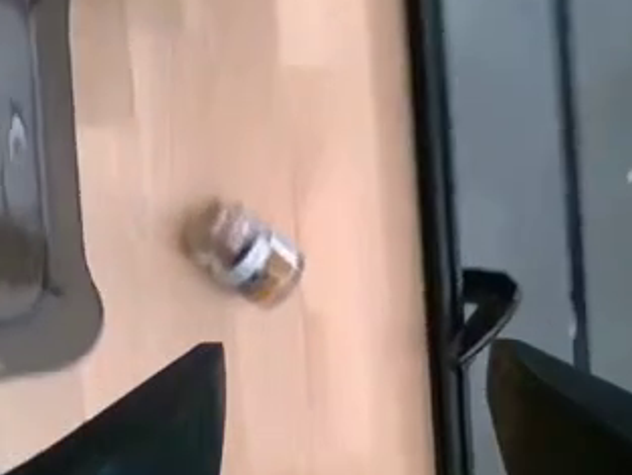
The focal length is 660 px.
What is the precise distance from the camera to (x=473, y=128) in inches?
66.31

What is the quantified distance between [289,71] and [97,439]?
0.364m

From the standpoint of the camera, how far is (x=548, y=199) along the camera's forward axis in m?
1.841

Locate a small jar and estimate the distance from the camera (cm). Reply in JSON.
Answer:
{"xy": [245, 255], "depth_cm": 35.4}

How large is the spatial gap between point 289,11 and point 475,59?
137.6 cm

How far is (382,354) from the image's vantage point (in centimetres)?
45.4

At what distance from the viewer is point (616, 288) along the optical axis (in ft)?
6.620

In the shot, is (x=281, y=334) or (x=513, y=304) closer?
(x=281, y=334)

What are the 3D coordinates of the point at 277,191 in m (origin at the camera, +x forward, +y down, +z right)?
(0.409, -0.028, -0.024)

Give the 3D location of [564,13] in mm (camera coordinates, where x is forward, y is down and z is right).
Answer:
(1873, -616, 682)

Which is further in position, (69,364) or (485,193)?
(485,193)

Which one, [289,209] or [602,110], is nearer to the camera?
[289,209]

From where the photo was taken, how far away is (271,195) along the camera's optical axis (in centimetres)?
40.7

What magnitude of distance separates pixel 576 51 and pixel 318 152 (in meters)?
1.714

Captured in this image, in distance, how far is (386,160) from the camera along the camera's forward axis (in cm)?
45.4

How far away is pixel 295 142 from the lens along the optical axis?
1.362ft

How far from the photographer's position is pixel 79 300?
344mm

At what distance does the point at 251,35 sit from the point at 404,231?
167mm
